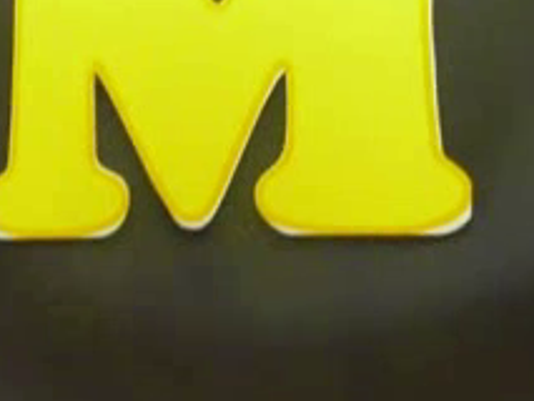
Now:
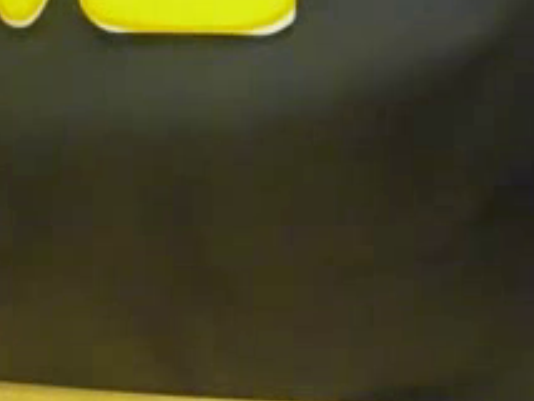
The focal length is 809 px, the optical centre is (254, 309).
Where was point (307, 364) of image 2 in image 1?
out of view
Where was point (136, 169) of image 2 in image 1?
[315, 369]
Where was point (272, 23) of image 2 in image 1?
[449, 222]
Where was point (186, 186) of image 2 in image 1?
[366, 385]
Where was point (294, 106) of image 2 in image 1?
[468, 302]
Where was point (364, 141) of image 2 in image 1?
out of view
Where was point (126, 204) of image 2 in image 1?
out of view
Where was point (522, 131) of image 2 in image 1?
out of view
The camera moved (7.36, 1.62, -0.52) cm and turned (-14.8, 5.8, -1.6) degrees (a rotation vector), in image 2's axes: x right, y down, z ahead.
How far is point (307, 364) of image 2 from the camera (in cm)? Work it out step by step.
Match in image 1: out of view, so can't triangulate
Estimated depth: about 69.9 cm
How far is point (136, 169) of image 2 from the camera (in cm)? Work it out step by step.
Match in image 1: (315, 369)
Lens distortion: too large to triangulate
Estimated depth: about 59.1 cm
